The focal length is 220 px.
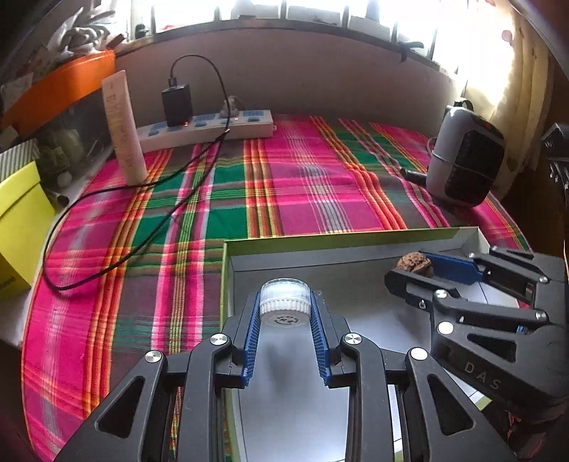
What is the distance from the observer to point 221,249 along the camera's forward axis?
0.561 ft

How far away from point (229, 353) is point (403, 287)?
113 millimetres

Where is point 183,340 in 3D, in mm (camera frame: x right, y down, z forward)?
(-67, 65, 123)

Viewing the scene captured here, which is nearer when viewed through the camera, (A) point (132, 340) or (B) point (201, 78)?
(A) point (132, 340)

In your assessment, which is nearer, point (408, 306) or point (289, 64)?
point (408, 306)

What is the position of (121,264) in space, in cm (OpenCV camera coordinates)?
(-14.1, 2.0, 15.0)

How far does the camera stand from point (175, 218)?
0.19 metres

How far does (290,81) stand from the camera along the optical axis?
1.237ft

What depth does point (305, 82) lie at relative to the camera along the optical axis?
383mm

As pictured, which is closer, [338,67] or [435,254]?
[435,254]

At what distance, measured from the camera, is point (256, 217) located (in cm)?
19.6

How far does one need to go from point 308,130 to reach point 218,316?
0.32m

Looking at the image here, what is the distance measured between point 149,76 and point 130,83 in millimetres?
47

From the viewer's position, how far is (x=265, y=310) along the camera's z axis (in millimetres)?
104

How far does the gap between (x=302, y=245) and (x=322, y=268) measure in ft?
0.10

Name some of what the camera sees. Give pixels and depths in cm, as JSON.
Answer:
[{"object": "jar", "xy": [283, 302], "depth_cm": 10.3}, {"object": "tray", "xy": [356, 254], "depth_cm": 16.1}]

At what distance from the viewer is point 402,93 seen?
41.0cm

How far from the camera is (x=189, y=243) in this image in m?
0.17
